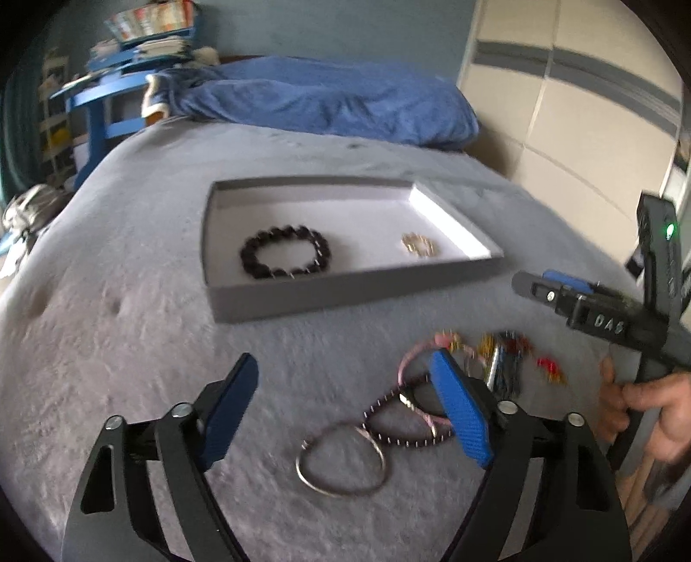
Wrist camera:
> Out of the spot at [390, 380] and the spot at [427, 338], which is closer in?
The spot at [390, 380] is nearer the lens.
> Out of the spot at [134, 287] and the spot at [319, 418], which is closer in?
The spot at [319, 418] is nearer the lens.
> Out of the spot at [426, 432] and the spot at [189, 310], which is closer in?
The spot at [426, 432] is nearer the lens.
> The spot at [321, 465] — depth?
I'd say 116 millimeters.
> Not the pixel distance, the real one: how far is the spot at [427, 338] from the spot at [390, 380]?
roughly 52 millimeters
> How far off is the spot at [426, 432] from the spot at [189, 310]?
About 184 millimeters, straight-line.
